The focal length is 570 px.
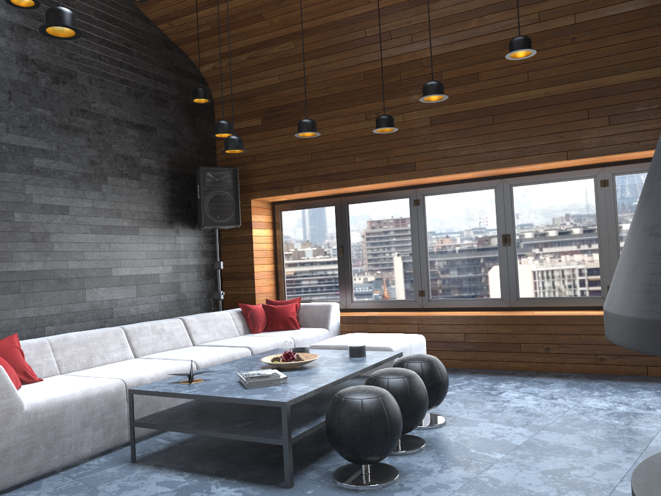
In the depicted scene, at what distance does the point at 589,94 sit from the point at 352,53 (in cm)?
247

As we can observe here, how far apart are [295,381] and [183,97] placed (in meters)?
4.52

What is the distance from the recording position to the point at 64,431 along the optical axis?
3292mm

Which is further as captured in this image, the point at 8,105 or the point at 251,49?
the point at 251,49

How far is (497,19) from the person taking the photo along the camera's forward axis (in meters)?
5.53

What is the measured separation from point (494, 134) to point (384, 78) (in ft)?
4.49

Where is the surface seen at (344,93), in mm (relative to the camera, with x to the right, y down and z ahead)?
(155, -1712, 6390)

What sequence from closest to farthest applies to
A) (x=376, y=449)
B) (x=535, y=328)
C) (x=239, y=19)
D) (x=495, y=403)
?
(x=376, y=449) < (x=495, y=403) < (x=535, y=328) < (x=239, y=19)

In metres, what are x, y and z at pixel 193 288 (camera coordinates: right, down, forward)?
(-1.61, 0.49, 6.75)

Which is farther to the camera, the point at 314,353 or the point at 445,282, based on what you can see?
the point at 445,282

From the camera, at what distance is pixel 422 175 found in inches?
234

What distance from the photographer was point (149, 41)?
6355mm

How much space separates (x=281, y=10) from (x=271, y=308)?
3143 mm

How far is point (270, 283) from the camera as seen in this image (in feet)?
23.8

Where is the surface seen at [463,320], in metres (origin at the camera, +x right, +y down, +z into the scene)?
(1.34, 0.73, 5.74)

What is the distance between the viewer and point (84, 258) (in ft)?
17.9

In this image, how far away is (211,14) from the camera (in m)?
6.18

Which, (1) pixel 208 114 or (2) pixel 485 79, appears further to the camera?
(1) pixel 208 114

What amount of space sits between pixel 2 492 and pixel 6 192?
2.70 metres

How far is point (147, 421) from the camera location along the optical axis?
3385mm

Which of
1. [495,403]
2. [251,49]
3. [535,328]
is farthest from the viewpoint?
[251,49]

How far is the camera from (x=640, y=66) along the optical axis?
5.01 m

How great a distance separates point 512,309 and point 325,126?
2.86 m
